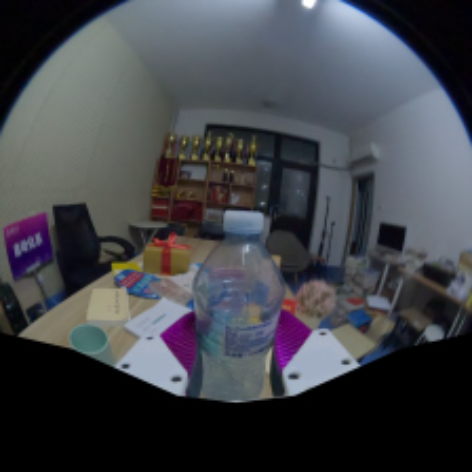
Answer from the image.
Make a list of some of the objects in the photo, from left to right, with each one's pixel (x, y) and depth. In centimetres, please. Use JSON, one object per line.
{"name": "beige book", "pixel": [106, 306], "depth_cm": 39.3}
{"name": "gold gift box", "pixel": [156, 260], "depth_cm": 71.1}
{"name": "white booklet", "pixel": [165, 312], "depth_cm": 45.9}
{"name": "gold trophy", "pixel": [171, 142], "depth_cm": 298.4}
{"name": "gold trophy", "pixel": [184, 142], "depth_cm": 297.0}
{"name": "wooden bookshelf", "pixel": [215, 188], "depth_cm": 304.1}
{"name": "pink flower bouquet", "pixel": [315, 300], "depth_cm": 43.2}

